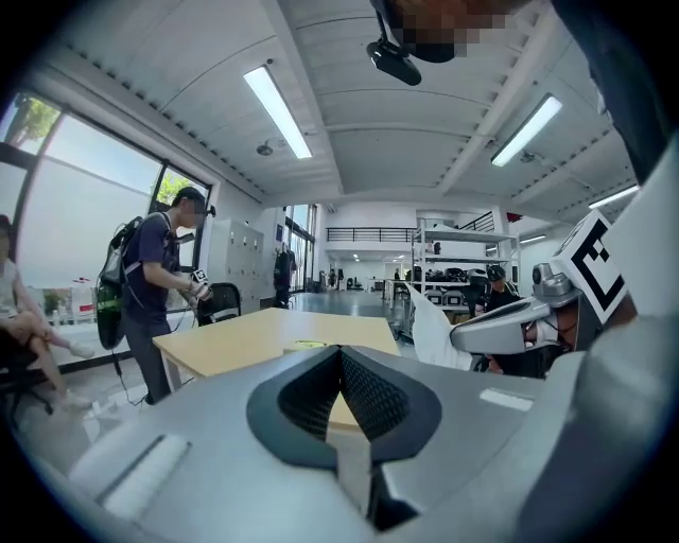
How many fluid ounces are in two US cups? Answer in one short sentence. Two US cups are 16 US fluid ounces.
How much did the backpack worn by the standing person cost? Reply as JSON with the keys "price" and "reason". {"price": null, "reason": "The photo can't show what the backpack cost."}
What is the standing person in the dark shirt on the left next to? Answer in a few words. Next to the light wooden table
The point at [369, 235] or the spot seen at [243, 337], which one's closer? the spot seen at [243, 337]
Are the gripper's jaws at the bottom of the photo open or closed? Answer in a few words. Slightly open
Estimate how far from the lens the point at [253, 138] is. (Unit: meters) roughly 1.6 m
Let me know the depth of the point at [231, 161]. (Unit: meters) roughly 2.0 m
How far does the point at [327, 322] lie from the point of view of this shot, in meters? roughly 1.0 m
